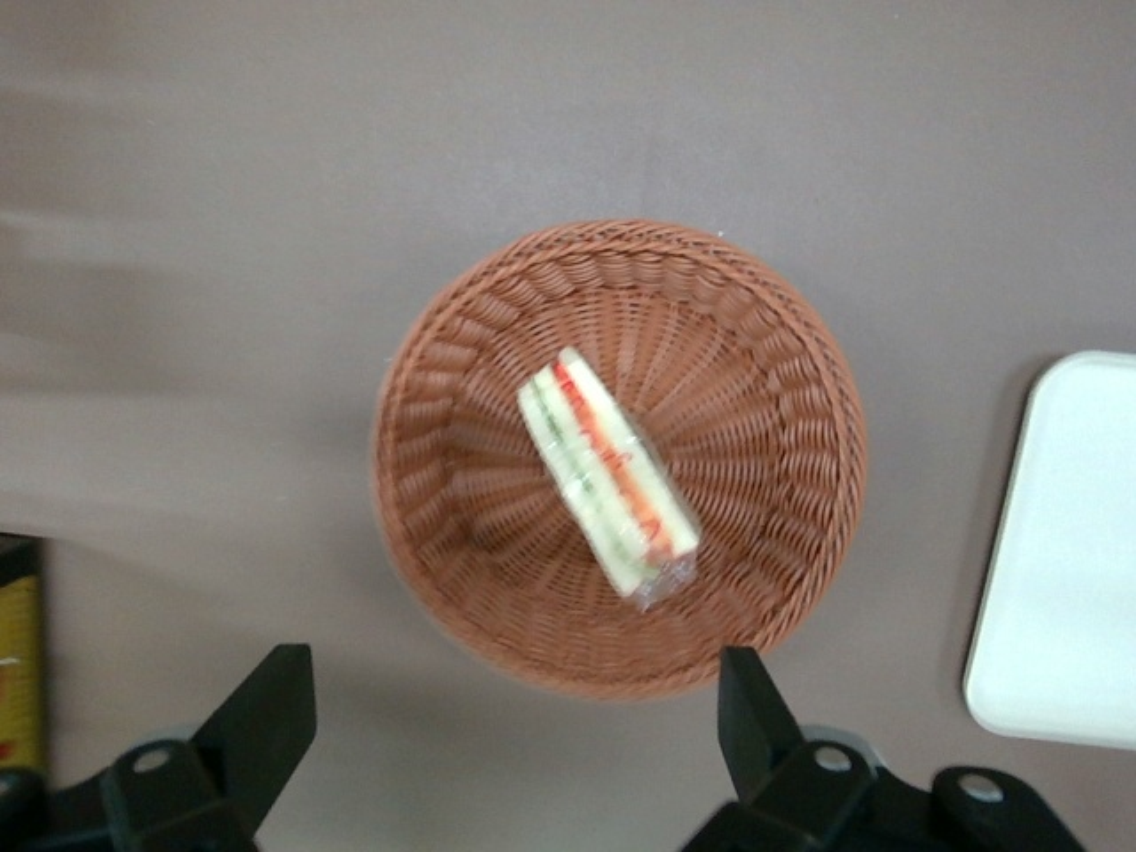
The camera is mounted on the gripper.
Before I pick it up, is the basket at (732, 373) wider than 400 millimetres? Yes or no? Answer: No.
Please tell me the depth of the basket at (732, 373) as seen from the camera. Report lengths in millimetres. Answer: Approx. 433 millimetres.
